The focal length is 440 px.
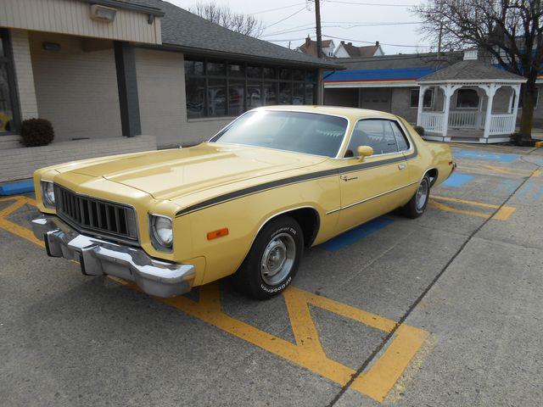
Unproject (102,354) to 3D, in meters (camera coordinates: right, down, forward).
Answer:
(-1.16, 1.03, 3.00)

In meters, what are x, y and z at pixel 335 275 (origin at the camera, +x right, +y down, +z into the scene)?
(0.63, 0.72, 4.35)

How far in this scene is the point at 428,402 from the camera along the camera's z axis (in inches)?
102

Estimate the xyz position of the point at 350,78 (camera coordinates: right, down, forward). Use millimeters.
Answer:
(5443, -8587, 30141)

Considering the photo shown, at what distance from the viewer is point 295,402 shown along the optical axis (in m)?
2.59

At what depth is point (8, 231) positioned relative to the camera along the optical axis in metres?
5.46

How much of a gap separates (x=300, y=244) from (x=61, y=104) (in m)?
9.36

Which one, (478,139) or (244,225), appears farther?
(478,139)

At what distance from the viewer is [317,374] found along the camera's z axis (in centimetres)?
285

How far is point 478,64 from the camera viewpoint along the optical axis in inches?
734

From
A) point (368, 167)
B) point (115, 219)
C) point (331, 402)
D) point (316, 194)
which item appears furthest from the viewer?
point (368, 167)

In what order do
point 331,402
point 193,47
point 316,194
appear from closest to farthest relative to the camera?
point 331,402 < point 316,194 < point 193,47

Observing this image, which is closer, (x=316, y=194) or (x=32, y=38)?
(x=316, y=194)

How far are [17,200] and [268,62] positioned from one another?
10673 mm

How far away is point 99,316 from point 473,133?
18.6 meters

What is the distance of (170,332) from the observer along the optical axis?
3.29 meters

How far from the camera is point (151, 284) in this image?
9.52ft

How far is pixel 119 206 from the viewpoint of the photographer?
3111mm

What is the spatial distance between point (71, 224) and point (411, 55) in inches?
1388

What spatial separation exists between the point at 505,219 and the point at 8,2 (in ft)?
29.2

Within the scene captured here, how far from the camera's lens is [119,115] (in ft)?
40.3

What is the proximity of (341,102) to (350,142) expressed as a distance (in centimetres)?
2966

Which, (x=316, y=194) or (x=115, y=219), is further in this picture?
(x=316, y=194)
